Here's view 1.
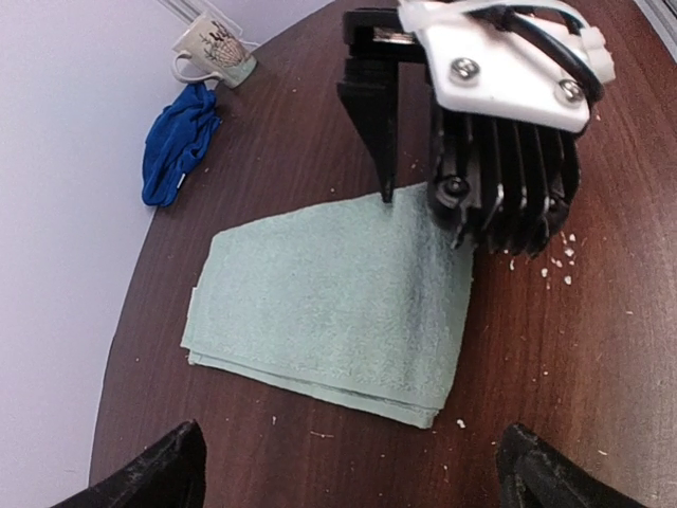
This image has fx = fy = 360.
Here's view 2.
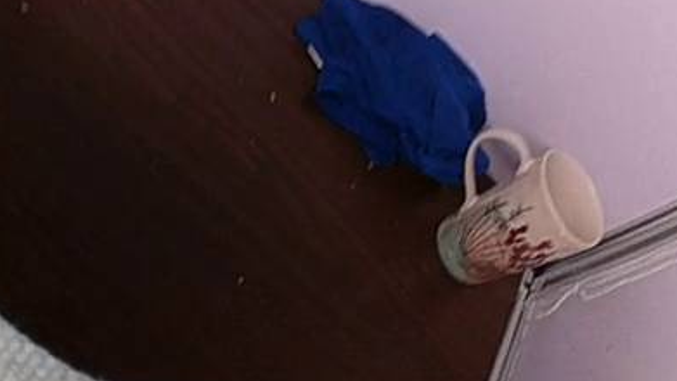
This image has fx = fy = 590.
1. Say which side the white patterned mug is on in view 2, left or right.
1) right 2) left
1
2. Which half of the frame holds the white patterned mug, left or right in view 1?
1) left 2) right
1
